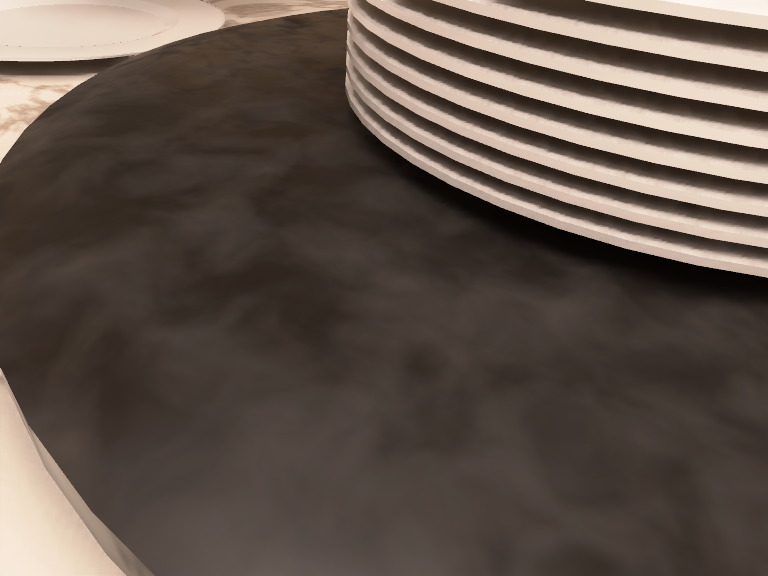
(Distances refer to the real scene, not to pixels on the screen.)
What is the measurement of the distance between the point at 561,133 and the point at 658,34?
0.05m

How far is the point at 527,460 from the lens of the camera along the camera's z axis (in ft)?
0.62

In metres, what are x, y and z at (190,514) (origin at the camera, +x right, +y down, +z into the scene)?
(-0.054, 0.063, 0.174)

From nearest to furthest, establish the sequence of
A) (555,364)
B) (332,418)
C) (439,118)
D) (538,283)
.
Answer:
(332,418) < (555,364) < (538,283) < (439,118)

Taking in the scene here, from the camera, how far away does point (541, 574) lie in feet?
0.52

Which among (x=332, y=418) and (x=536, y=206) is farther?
(x=536, y=206)

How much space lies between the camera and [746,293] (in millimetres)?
270

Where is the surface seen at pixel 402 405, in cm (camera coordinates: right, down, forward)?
(0.6, 3.8, 20.3)

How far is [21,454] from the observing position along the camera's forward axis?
0.22 meters

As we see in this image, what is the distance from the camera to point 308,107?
419mm

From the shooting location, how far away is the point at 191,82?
444mm

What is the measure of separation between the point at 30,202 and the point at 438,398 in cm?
22.7

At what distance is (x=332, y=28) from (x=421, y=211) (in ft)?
1.19

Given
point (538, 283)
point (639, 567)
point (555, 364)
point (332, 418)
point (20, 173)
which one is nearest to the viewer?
point (639, 567)

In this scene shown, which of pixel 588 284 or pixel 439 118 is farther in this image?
pixel 439 118

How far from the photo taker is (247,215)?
0.972 feet

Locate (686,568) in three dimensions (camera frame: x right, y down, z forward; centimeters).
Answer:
(7.9, 7.3, 16.2)

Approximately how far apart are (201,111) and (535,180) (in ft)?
0.77

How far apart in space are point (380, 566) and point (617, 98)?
19.0 cm

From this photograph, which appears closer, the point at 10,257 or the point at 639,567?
the point at 639,567

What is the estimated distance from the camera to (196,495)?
6.97 inches

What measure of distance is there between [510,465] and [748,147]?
0.16 m

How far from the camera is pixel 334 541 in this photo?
165mm
